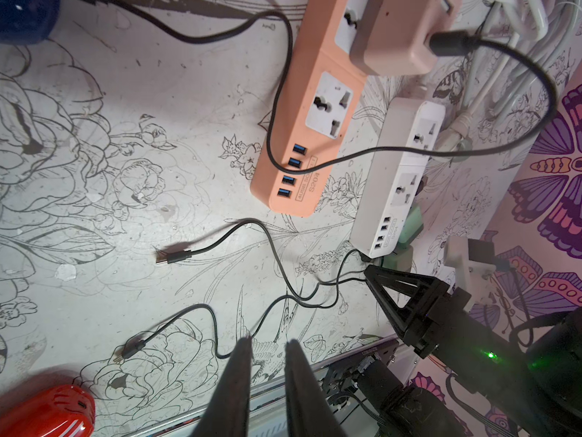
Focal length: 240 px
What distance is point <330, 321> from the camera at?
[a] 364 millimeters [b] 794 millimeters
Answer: [a]
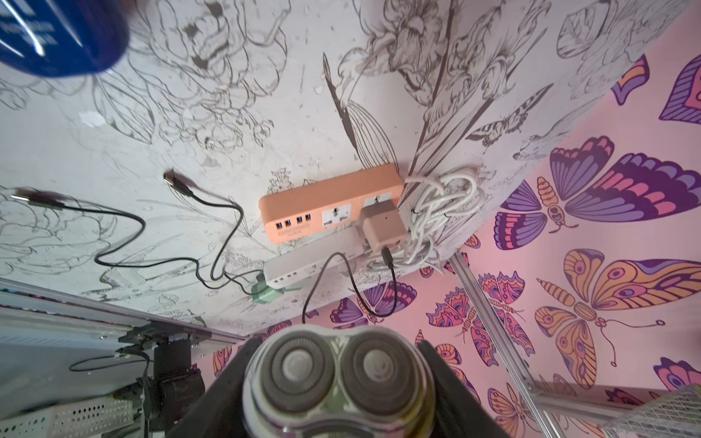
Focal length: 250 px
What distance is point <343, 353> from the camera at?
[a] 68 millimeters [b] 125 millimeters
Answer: [a]
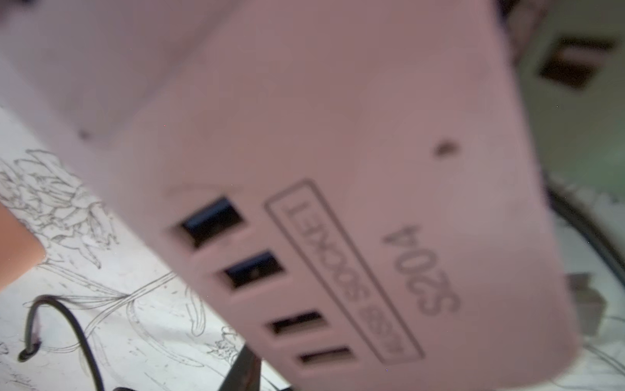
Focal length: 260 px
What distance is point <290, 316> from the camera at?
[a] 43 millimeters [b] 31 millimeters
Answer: [a]
